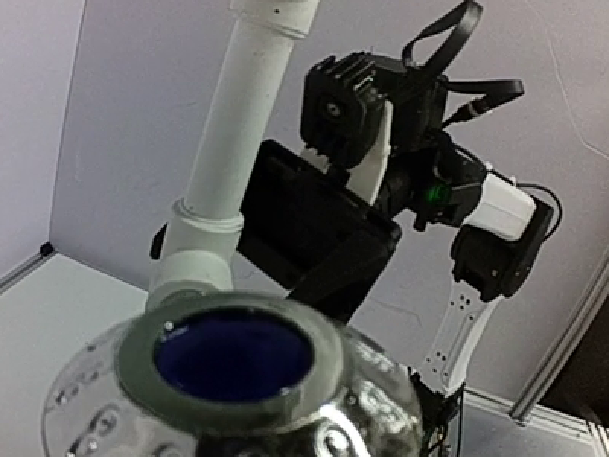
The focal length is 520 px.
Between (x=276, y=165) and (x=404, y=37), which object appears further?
(x=404, y=37)

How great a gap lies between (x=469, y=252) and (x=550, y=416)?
64.9cm

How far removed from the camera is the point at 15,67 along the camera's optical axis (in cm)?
71.0

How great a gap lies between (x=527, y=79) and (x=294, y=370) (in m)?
0.827

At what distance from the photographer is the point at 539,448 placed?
0.898 meters

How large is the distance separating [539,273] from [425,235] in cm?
22.6

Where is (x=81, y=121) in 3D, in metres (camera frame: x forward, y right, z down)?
(0.913, -0.422, -0.209)

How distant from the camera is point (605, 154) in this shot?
778 millimetres

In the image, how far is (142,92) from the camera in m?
0.874

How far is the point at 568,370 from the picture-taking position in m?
1.567

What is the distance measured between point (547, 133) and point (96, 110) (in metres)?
0.798

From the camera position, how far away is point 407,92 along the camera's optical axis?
1.062ft

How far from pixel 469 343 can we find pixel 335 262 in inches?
18.59

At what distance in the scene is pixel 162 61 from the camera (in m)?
0.848

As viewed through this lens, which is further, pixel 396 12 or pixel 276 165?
pixel 396 12

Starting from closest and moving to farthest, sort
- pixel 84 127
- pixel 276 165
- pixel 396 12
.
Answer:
pixel 276 165 → pixel 396 12 → pixel 84 127

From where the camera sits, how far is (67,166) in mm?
952

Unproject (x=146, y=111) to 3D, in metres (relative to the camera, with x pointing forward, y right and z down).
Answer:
(0.887, -0.280, -0.212)

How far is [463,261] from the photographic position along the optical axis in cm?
61.1

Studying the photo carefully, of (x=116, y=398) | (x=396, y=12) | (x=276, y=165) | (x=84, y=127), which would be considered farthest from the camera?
(x=84, y=127)

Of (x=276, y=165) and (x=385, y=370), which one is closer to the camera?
(x=385, y=370)

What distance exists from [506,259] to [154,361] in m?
0.567

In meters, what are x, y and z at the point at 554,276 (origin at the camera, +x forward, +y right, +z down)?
(0.870, 0.457, 0.083)
